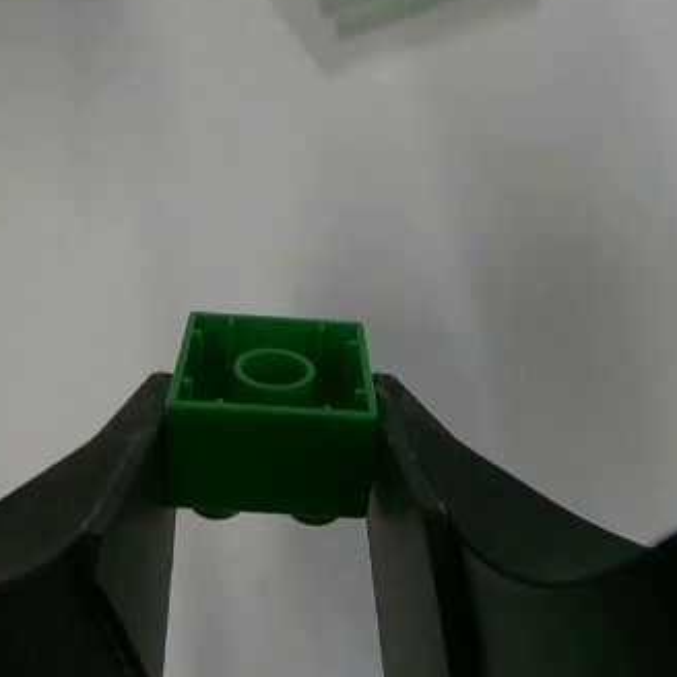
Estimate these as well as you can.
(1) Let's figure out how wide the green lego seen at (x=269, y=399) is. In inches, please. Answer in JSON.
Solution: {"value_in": 1.2}
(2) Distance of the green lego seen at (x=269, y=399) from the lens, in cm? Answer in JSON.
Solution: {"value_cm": 12.4}
